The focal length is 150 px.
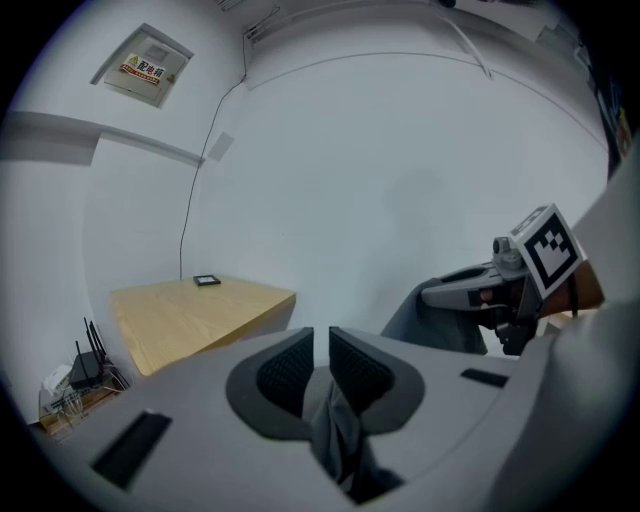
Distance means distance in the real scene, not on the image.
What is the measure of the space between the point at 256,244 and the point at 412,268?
0.738 meters

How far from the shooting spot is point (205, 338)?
0.893 ft

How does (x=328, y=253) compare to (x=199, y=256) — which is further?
(x=199, y=256)

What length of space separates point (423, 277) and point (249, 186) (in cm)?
95.4

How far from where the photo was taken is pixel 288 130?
0.664 meters

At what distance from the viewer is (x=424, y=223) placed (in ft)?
1.676

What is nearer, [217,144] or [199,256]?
[217,144]

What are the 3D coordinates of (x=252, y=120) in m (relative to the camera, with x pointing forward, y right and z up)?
(0.736, -0.445, 0.871)

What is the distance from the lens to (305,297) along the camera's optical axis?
27.04 inches

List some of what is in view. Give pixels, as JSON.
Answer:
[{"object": "framed notice", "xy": [145, 63]}]

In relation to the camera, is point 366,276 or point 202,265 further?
point 202,265

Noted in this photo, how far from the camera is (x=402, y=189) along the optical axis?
52.8 cm

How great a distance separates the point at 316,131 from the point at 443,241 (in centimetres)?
75.5

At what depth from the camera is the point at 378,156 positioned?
54.5 centimetres

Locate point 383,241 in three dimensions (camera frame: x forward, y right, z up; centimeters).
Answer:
(56.6, 24.6, 5.0)

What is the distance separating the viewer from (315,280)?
2.185 feet

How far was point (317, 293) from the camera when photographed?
0.667 m

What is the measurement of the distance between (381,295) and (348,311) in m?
0.159
